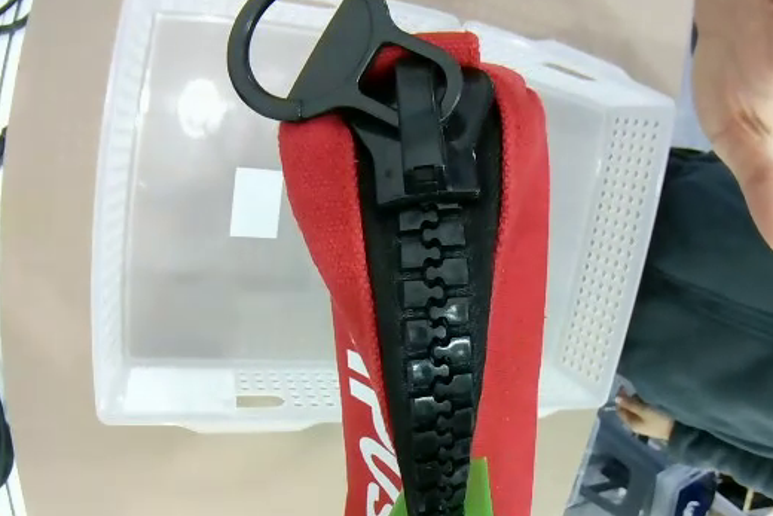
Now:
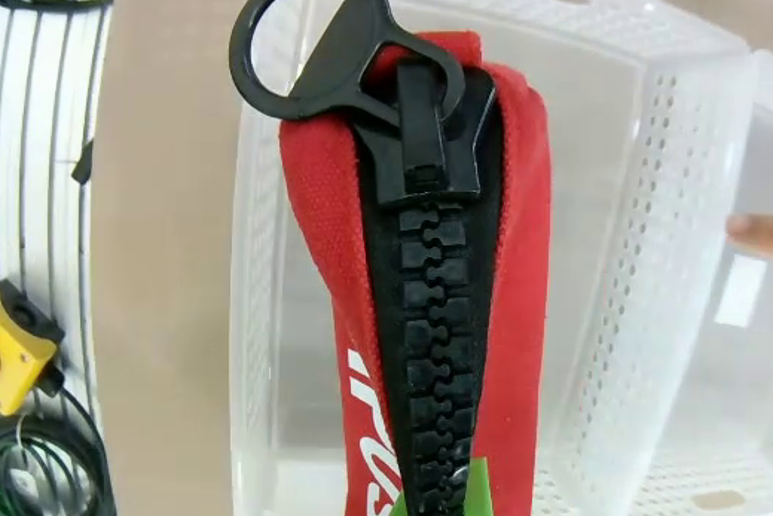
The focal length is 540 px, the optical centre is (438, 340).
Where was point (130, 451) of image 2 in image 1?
[21, 371]
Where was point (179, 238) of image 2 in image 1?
[62, 194]
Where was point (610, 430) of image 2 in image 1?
hidden
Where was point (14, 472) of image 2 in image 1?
out of view
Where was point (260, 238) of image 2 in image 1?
[116, 181]
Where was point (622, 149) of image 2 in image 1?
hidden
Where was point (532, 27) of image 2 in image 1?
[308, 33]
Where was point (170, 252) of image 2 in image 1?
[56, 204]
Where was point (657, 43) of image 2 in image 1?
hidden
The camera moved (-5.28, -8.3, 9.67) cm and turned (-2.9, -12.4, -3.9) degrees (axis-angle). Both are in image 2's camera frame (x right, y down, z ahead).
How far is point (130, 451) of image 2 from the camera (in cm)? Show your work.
Match in image 1: (21, 371)
Lens distortion: too large to triangulate
Depth ≈ 29.3 cm
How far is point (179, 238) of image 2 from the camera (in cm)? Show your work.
Match in image 1: (62, 194)
Lens distortion: too large to triangulate
Depth ≈ 25.2 cm
